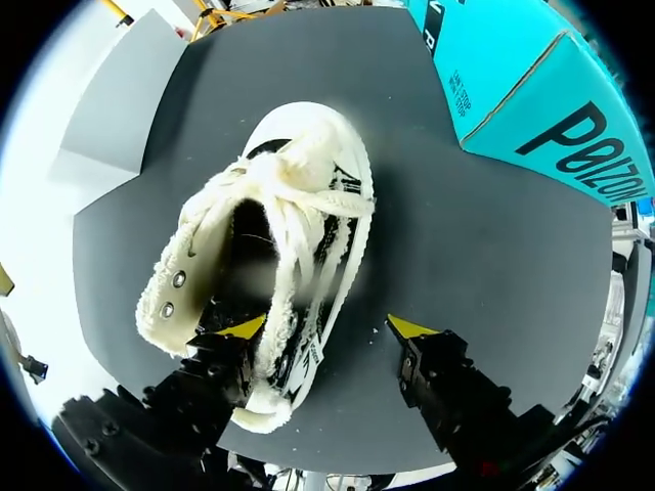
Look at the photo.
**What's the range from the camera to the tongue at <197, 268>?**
The distance from the camera to the tongue at <197, 268> is 0.094 m.

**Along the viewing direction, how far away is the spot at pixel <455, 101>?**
The camera is separated from the spot at pixel <455, 101> by 0.138 m.

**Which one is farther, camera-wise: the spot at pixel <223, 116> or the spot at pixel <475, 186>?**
Measured from the camera, the farther of the spot at pixel <223, 116> and the spot at pixel <475, 186> is the spot at pixel <223, 116>.

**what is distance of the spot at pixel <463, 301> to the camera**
The spot at pixel <463, 301> is at a depth of 0.151 m.

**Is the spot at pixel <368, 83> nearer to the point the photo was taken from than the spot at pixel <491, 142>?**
No.

